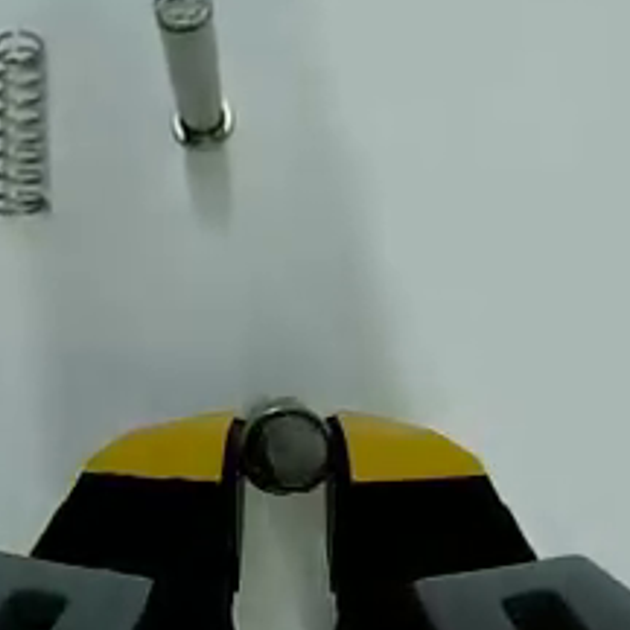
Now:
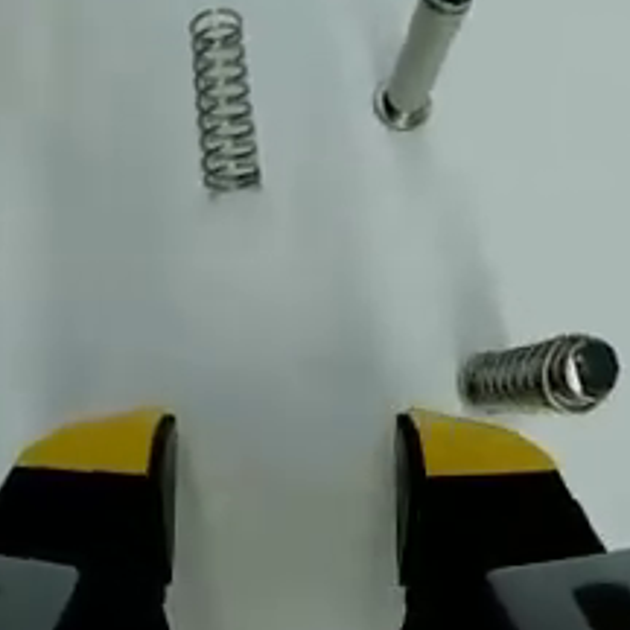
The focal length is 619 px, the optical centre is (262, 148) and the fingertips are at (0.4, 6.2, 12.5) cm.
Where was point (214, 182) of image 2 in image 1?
[3, 207]
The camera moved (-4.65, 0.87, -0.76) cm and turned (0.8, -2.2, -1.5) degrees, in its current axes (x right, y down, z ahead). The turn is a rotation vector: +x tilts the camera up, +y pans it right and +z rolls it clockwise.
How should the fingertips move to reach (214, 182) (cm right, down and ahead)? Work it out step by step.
Same point in image 1: (3, 207)
Lens distortion: large, but it has little effect on this depth
Without the rotation = (3, 207) rotated by (-0.8, 2.2, 1.5) degrees = (29, 208)
Parallax in x = 29 - 214 = -185 px
Pixels from centre = 29 - 262 = -233 px
Depth = (focal length × move right - pixels from centre × move ahead) / parallax = (619 × (-4.65) - (-233) × (-0.76)) / (-185) = (-2878.35 - 177.08) / (-185) = -3055.43 / (-185) = 16.5 cm
Right of the camera = (x - centre x) × depth / focal length = (214 - 262) × 16.5 / 619 = -1.3 cm
Down from the camera = (y - centre y) × depth / focal length = (182 - 148) × 16.5 / 619 = 0.9 cm
From the fingertips = (right, down, depth) - fingertips = (-1.3, 0.9, 16.5) - (0.4, 6.2, 12.5) = (-1.7, -5.3, 4.0) cm
Between the fingers? no
